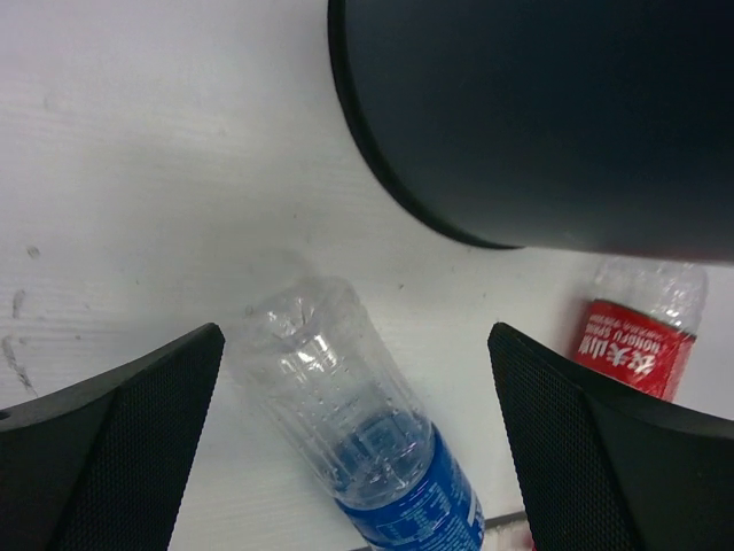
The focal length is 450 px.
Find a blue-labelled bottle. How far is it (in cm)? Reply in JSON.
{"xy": [312, 355], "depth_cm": 24.2}
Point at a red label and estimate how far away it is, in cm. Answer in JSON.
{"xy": [625, 344], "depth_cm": 28.1}
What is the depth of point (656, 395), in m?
0.28
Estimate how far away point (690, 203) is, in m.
0.12
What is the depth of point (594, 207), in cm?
14.5
